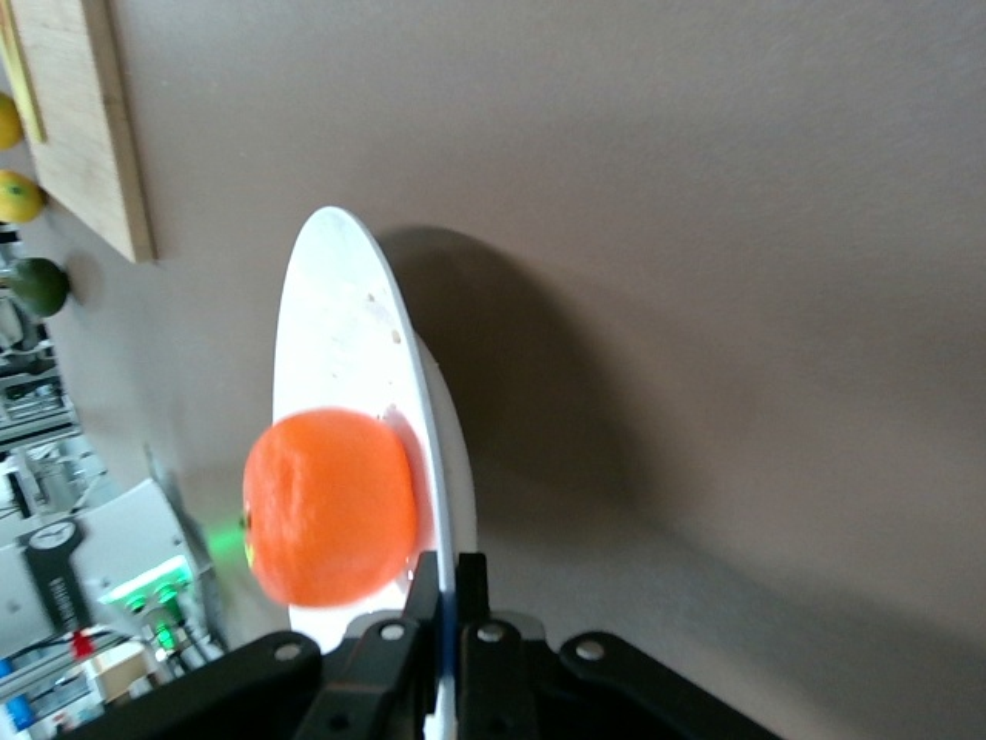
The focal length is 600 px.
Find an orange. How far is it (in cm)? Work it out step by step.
Position in the image: (330, 512)
Edges: (326, 409), (334, 604)
Size in the image = sqrt((334 - 326)^2 + (604 - 409)^2) = 195 px
Real size: about 6.4 cm
Distance = focal length * real size / size in the image = 600 * 6.4 / 195 = 19.7 cm
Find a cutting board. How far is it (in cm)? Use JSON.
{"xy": [83, 158], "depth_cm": 51.8}
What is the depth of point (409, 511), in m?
0.199
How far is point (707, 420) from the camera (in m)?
0.162
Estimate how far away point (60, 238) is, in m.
0.766
